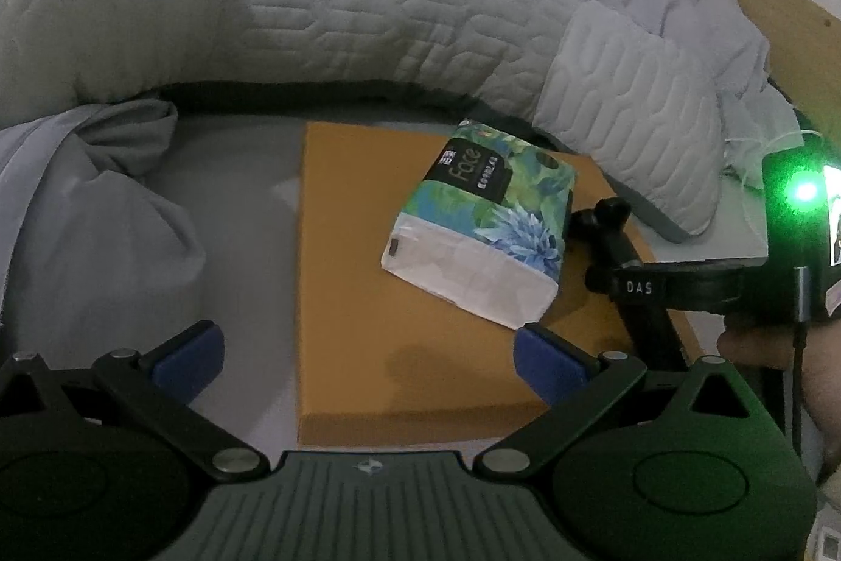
Tell me how wide the floral tissue pack at <476, 236> is. Report lengths in mm. Number only.
Answer:
88
Depth estimate for the orange box at <395, 365>, please. Report lengths in mm. Number only.
Answer:
224
